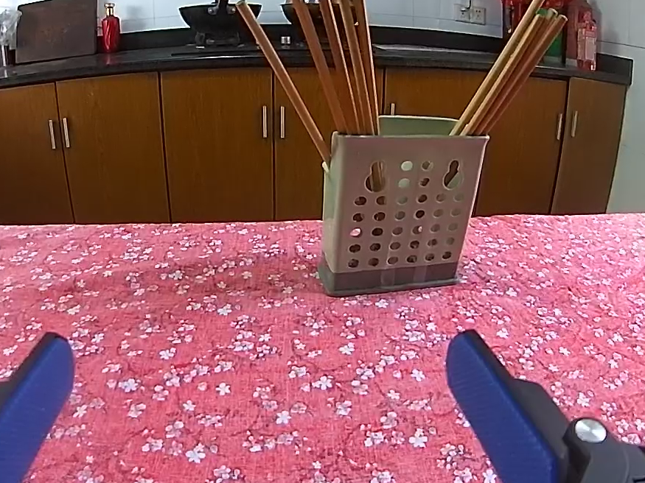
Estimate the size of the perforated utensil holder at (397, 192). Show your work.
True span ≈ 15.5 cm
Edges: (398, 289), (408, 116)
Span in the image = sqrt((408 - 398)^2 + (289 - 116)^2) = 173 px
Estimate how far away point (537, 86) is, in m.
1.466
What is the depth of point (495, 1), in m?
1.862
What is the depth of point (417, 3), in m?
1.881
